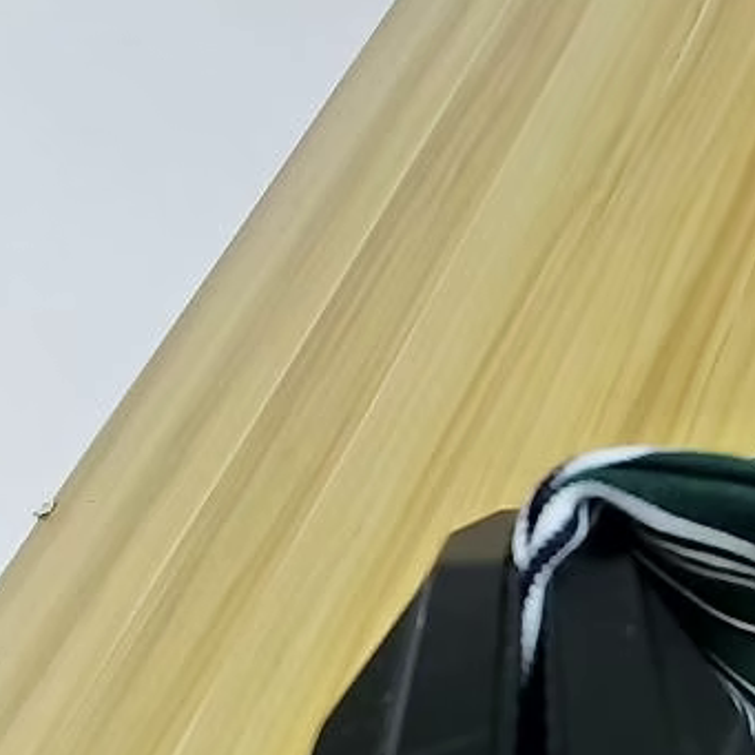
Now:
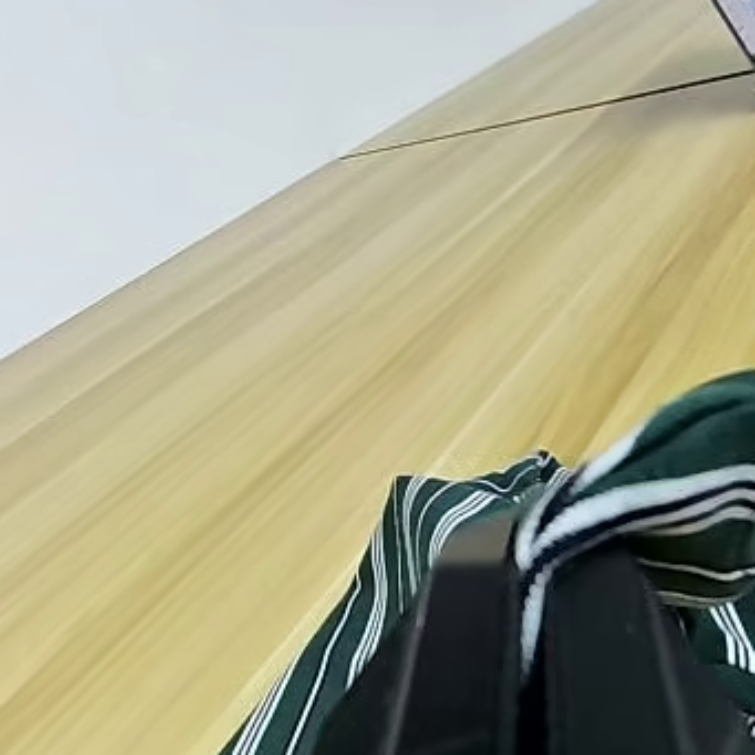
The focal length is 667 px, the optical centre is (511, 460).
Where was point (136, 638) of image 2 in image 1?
hidden
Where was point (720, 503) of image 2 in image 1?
moved
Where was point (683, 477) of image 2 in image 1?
moved
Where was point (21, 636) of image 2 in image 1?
hidden
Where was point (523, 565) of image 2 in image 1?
on the gripper
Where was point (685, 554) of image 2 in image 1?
on the gripper
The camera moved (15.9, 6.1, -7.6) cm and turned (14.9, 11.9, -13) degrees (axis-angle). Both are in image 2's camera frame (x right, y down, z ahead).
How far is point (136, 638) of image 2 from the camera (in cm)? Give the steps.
Same point in image 1: hidden, so can't triangulate
Estimated depth ≈ 31.5 cm
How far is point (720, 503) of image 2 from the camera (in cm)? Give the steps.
Same point in image 1: it moved, so can't triangulate
Estimated depth ≈ 8.4 cm
